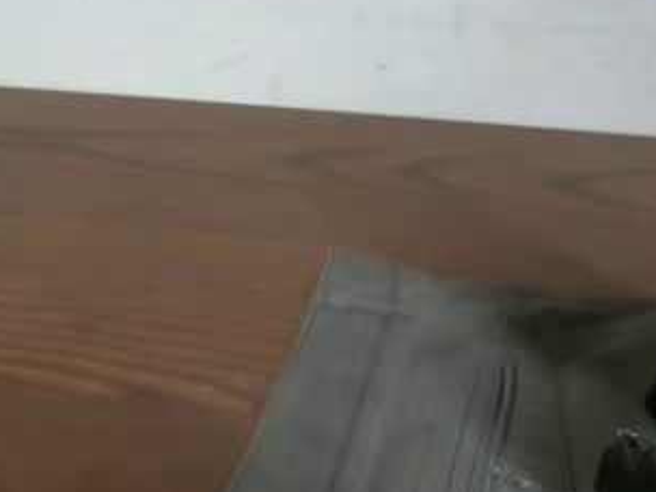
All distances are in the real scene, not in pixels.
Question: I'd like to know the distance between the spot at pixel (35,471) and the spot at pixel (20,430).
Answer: 1.0 inches

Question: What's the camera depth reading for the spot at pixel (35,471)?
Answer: 11.3 inches

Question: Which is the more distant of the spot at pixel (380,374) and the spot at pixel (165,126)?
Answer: The spot at pixel (165,126)

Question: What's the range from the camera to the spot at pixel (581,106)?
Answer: 22.9 inches

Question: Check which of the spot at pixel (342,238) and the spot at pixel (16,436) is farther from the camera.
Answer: The spot at pixel (342,238)

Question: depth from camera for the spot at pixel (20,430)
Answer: 12.0 inches

